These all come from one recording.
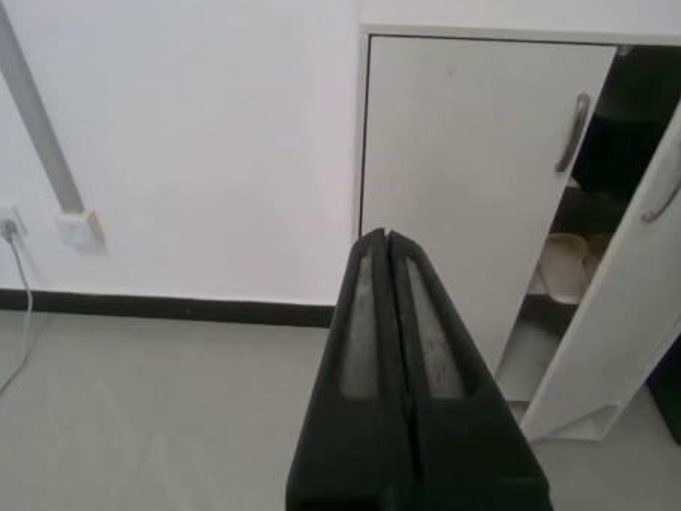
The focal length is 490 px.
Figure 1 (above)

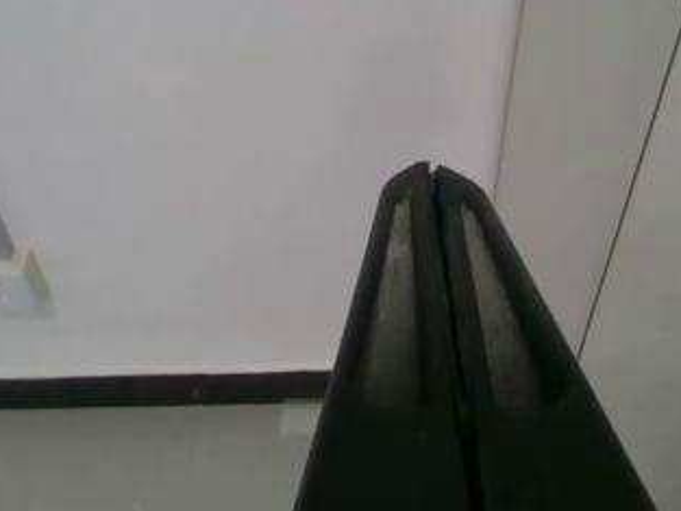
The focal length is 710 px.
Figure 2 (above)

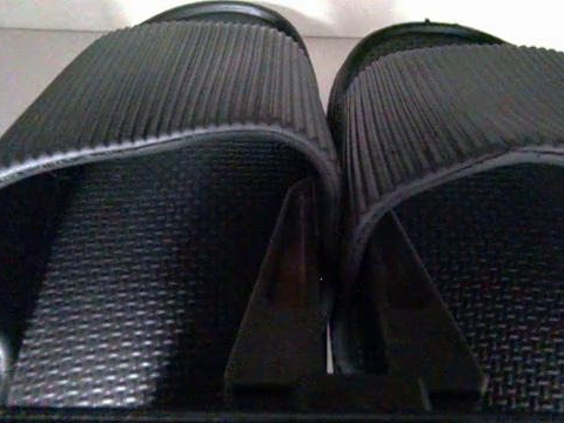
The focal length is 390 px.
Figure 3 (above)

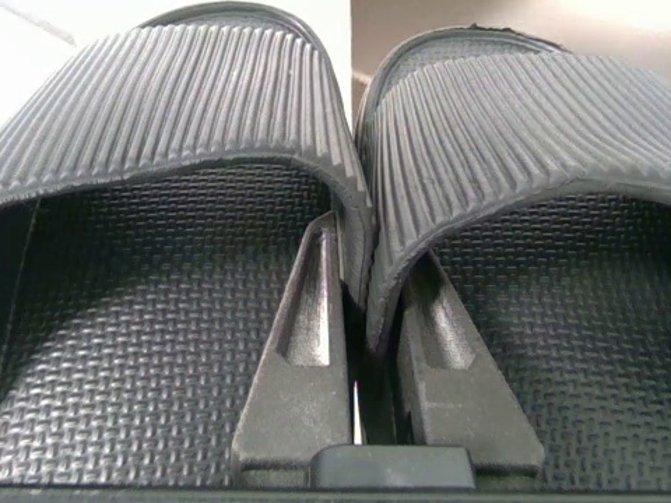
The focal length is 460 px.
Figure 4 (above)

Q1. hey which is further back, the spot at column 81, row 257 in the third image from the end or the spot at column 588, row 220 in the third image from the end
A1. spot at column 81, row 257 in the third image from the end

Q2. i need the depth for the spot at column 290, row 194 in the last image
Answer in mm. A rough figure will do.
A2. 161

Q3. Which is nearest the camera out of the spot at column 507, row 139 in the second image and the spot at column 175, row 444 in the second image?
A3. spot at column 507, row 139 in the second image

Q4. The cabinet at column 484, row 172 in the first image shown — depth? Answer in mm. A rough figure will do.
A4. 518

